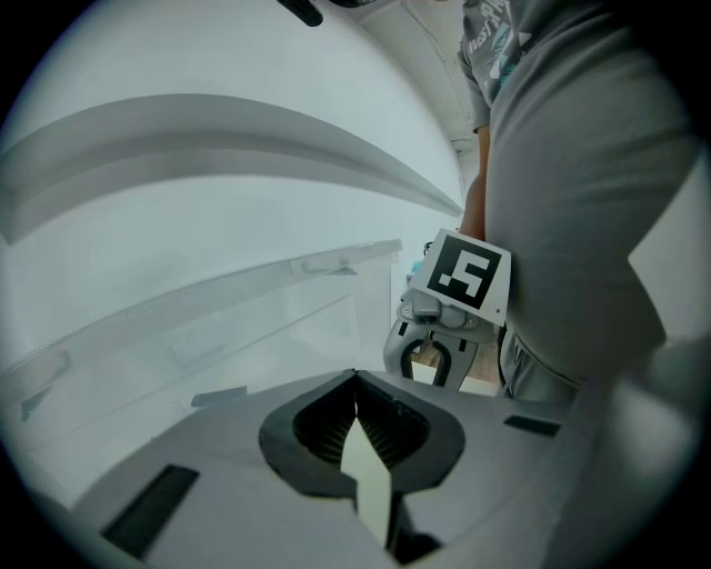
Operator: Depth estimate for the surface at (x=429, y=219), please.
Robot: 62 inches
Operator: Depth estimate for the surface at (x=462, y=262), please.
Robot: 5 inches
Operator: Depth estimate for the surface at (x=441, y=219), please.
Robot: 77 inches
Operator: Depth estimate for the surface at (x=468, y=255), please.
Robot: 5 inches
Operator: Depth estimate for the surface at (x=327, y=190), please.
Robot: 25 inches
